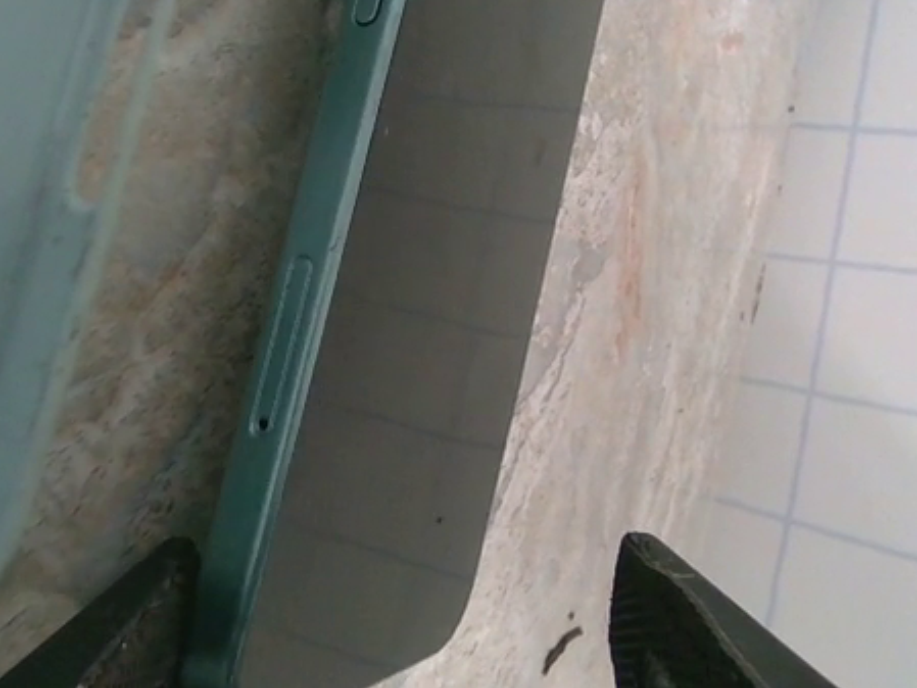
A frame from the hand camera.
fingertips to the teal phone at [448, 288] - 5 cm.
